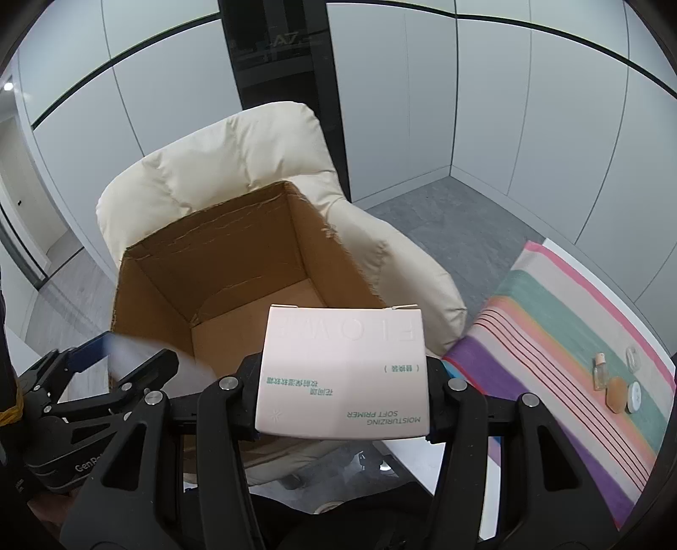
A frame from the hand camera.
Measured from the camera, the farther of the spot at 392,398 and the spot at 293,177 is the spot at 293,177.
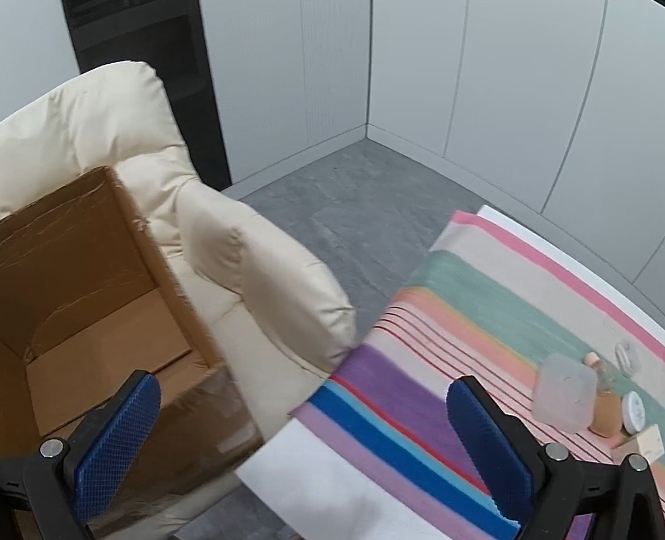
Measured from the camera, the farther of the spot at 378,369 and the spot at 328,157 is the spot at 328,157.
